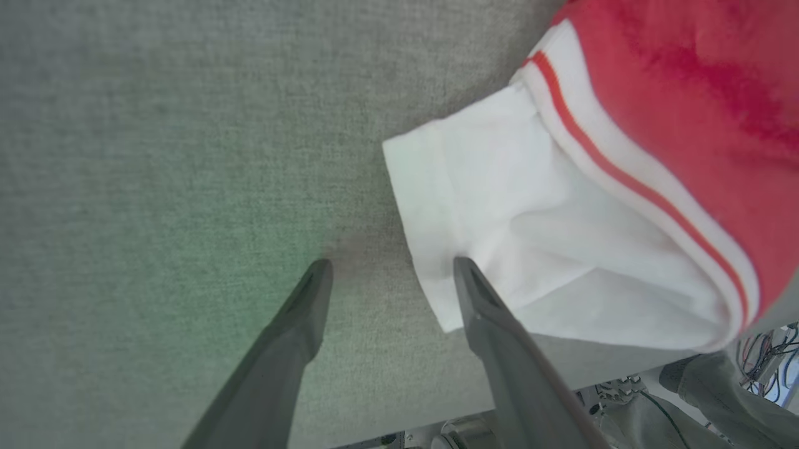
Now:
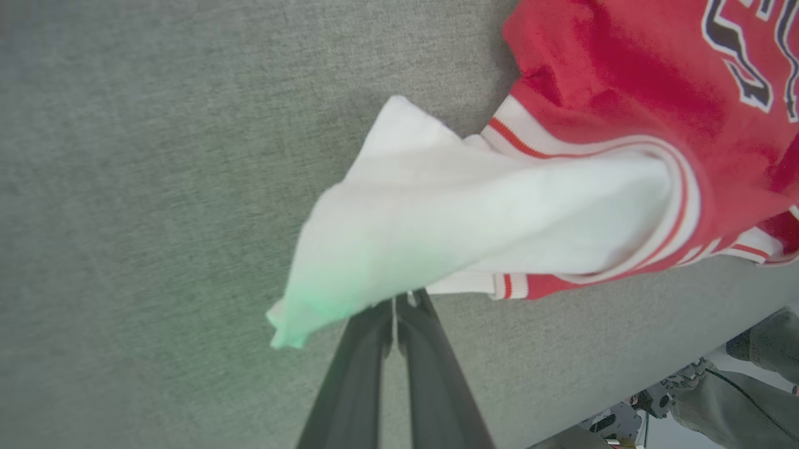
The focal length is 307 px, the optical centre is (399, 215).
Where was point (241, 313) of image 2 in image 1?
[117, 126]
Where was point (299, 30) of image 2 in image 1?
out of view
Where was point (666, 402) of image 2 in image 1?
[596, 410]
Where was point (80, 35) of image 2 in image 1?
out of view
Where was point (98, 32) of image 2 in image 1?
out of view
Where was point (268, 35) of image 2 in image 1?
out of view
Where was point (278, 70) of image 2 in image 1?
out of view
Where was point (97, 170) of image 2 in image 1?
out of view
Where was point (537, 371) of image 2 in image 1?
hidden
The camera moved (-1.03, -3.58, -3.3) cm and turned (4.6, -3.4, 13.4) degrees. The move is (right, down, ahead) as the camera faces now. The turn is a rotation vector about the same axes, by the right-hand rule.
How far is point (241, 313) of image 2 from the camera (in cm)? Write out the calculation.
In image 1: (117, 126)
Lens distortion: too large to triangulate
Depth ≈ 11.1 cm
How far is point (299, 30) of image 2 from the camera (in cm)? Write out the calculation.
In image 1: out of view, so can't triangulate
Depth ≈ 9.9 cm
